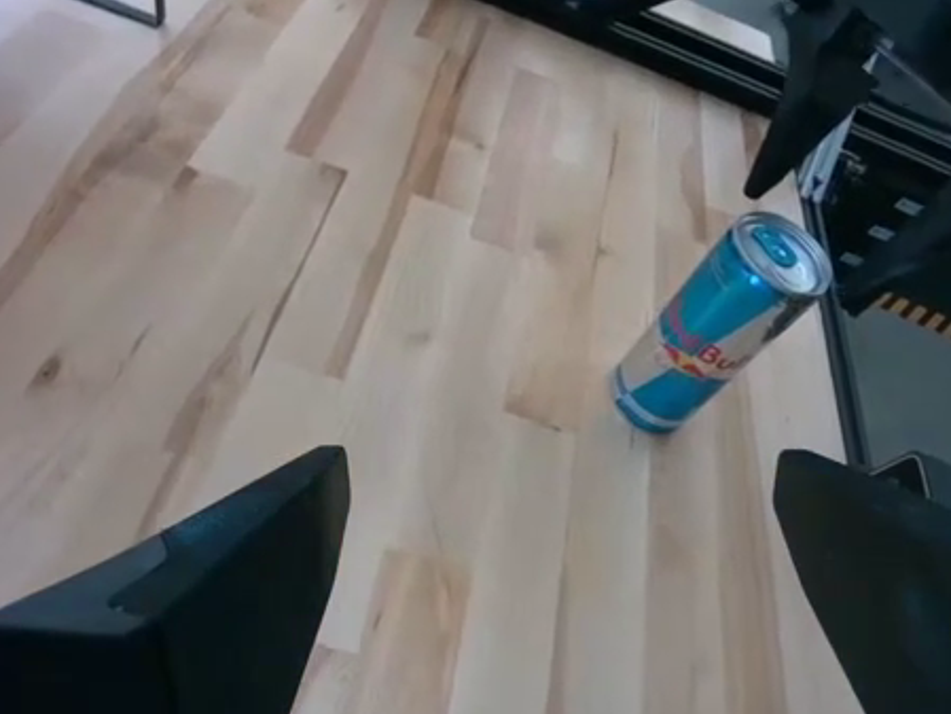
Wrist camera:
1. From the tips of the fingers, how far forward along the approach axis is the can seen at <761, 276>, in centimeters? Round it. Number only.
21
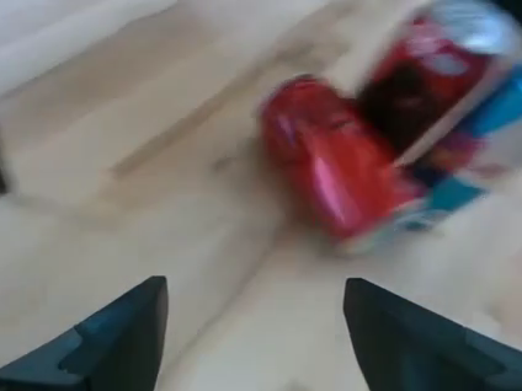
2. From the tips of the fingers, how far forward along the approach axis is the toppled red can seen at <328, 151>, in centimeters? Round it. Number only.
16
